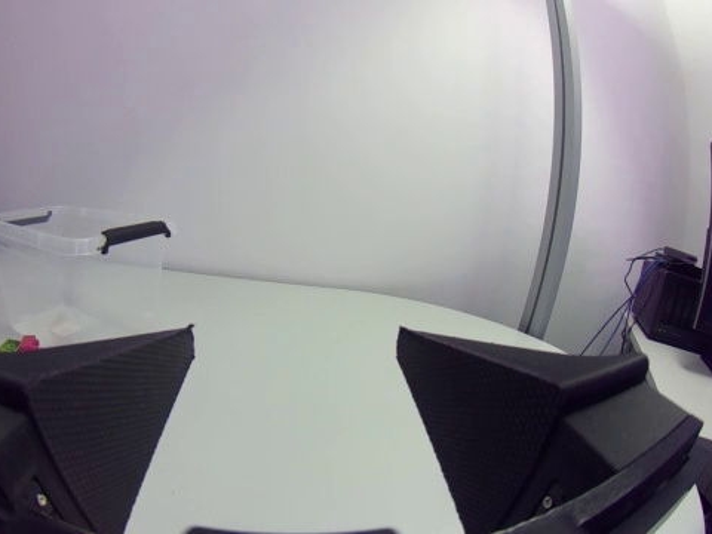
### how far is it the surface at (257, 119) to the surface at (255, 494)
Approximately 72.0cm

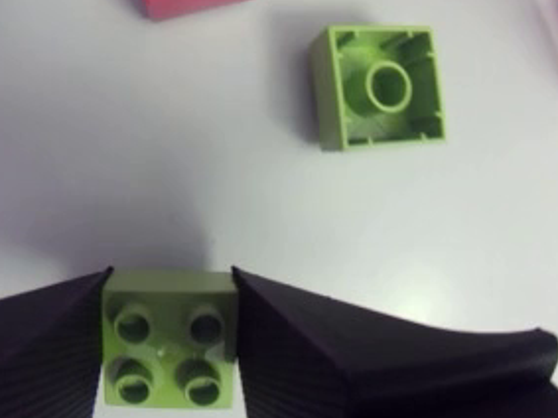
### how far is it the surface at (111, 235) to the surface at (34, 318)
Approximately 6.5cm

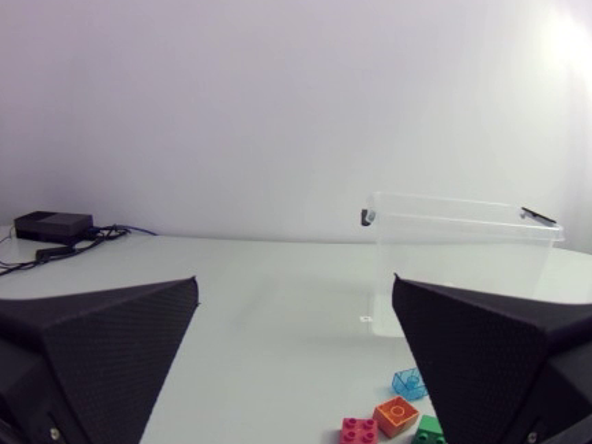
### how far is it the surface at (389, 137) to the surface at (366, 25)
Approximately 31.1cm

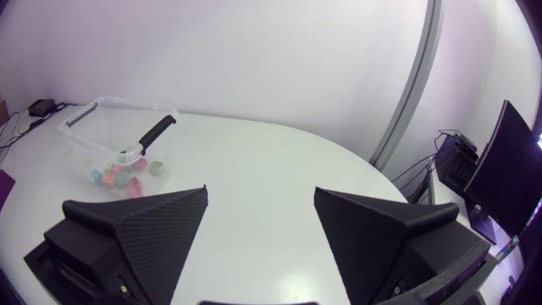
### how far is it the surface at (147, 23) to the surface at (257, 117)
Approximately 59.8cm

